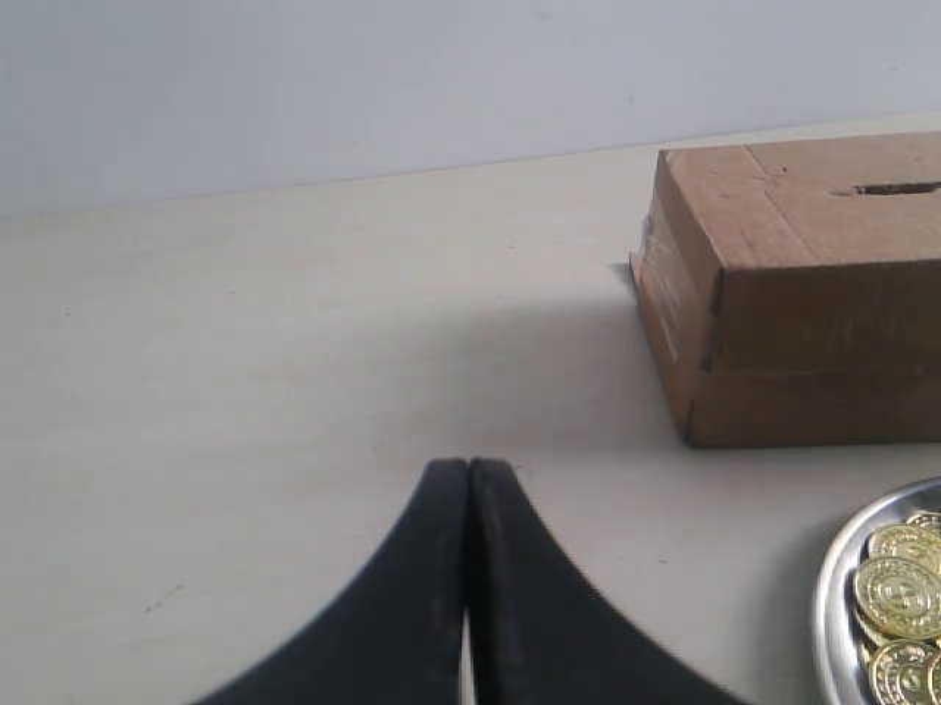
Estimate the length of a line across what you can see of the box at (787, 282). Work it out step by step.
Physical size ≈ 16.3 cm
Opposite edges: (783, 143), (792, 443)
Apparent size = √((792 − 783)² + (443 − 143)²) = 300 px
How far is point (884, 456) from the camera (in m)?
0.351
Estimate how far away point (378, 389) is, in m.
0.425
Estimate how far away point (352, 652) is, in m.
0.065
